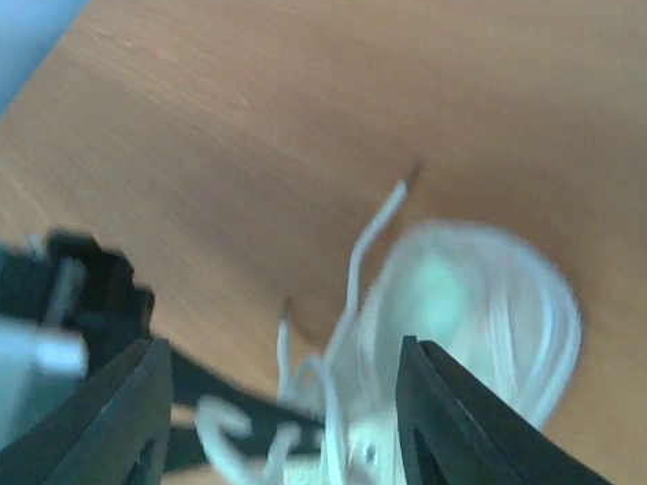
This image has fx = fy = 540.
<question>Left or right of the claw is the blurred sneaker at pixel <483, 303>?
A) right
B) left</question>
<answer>A</answer>
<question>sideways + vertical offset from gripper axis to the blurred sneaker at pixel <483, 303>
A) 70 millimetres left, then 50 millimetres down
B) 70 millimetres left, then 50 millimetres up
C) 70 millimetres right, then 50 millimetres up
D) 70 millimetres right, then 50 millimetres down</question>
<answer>D</answer>
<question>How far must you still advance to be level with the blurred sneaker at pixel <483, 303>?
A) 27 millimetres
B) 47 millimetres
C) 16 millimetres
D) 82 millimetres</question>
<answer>D</answer>
